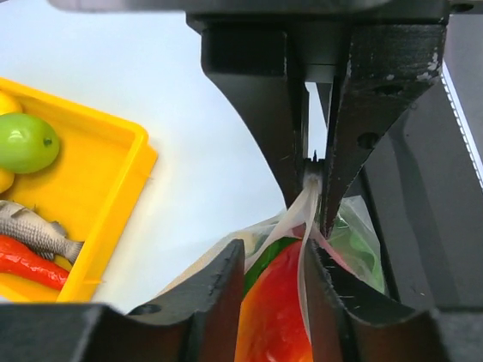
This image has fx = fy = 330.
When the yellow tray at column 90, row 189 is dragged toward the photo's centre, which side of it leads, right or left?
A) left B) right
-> B
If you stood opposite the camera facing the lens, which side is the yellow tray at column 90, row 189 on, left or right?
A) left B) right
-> B
